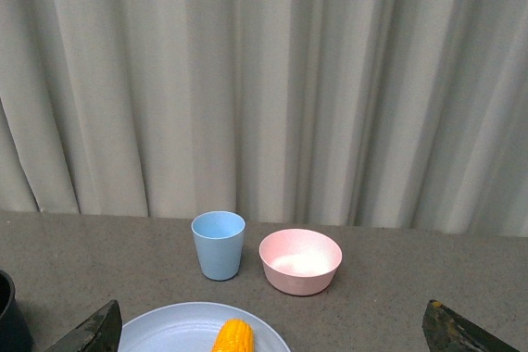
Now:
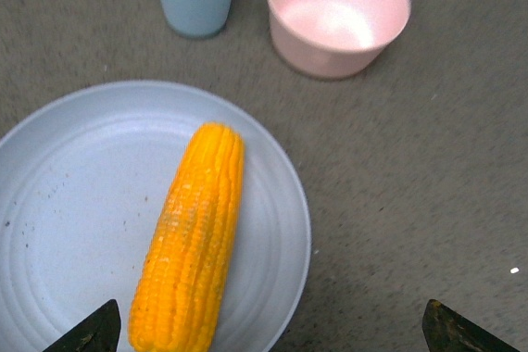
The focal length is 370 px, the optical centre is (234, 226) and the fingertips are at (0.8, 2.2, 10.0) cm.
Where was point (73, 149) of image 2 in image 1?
[146, 345]
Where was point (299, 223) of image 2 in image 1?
out of view
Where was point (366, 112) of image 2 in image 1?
[331, 312]
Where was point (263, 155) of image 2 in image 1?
[265, 338]
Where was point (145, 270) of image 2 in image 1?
out of view
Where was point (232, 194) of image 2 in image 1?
out of view
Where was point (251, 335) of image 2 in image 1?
out of view
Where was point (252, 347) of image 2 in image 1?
out of view
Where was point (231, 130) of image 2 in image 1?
[244, 321]
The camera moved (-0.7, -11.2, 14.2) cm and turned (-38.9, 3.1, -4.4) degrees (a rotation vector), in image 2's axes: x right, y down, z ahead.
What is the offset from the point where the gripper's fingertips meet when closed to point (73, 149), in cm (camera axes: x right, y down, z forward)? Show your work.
Same point in image 1: (146, 345)
Lens distortion: small
Without the rotation = (146, 345) rotated by (38.9, -3.1, 4.4) degrees = (122, 75)
Parallax in y = 75 - 149 = -74 px
Pixels from centre = 75 - 226 = -151 px
Depth = (focal length * move down - pixels from centre * move ahead) / parallax = (370 * (-11.2) - (-151) * 14.2) / (-74) = (-4144 - (-2144.2)) / (-74) = -1999.8 / (-74) = 27.0 cm
Right of the camera: about -11.9 cm
Down from the camera: about -5.7 cm
From the fingertips = (right, down, depth) - fingertips = (-11.9, -5.7, 27.0) - (0.8, 2.2, 10.0) = (-12.7, -7.9, 17.0) cm
Is that point where the fingertips would close? no
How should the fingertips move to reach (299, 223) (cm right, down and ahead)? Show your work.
Same point in image 1: out of view, so can't triangulate
Depth: about 24.6 cm
Right of the camera = (x - centre x) * depth / focal length = (299 - 234) * 24.6 / 370 = 4.3 cm
Down from the camera = (y - centre y) * depth / focal length = (223 - 226) * 24.6 / 370 = -0.2 cm
From the fingertips = (right, down, depth) - fingertips = (4.3, -0.2, 24.6) - (0.8, 2.2, 10.0) = (3.5, -2.4, 14.6) cm
Is that point where the fingertips would close? no
